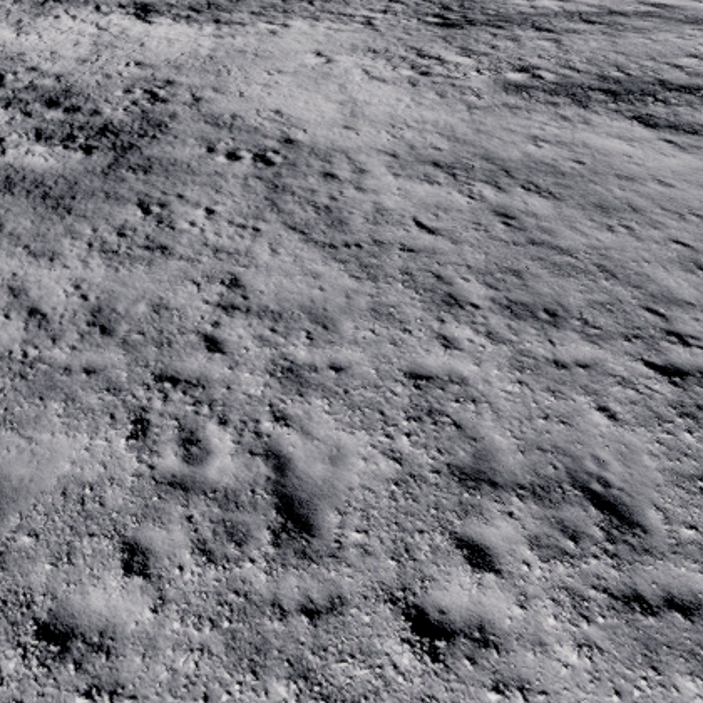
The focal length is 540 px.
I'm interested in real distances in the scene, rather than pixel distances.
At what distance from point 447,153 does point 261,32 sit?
19.7 metres

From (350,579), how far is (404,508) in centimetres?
118

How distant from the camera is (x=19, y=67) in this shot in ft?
85.6

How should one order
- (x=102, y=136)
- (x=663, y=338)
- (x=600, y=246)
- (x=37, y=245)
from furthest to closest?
(x=102, y=136) → (x=37, y=245) → (x=600, y=246) → (x=663, y=338)

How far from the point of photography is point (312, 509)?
22.5 ft

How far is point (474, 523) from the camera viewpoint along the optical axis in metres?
6.53

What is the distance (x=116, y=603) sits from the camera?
6093mm

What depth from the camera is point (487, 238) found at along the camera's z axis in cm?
1215

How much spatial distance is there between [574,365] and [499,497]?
310cm

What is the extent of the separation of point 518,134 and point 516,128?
63cm

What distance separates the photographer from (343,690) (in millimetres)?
5164

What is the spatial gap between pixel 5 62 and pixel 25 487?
88.2 feet

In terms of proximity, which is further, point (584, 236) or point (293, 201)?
point (293, 201)

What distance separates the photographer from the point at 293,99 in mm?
20945

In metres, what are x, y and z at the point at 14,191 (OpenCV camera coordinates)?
(-8.86, -4.16, 15.36)

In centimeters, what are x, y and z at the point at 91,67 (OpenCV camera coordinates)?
(-1132, -1237, 2569)

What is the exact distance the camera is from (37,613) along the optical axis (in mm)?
6078

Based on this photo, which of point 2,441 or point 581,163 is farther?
point 581,163

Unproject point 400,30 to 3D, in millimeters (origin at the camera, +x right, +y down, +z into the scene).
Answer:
(2801, -17007, 29982)

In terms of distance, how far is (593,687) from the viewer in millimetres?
4970

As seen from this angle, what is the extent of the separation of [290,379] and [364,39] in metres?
25.6

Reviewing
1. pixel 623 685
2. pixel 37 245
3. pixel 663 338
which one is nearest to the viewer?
pixel 623 685

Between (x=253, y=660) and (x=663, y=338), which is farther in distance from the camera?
(x=663, y=338)
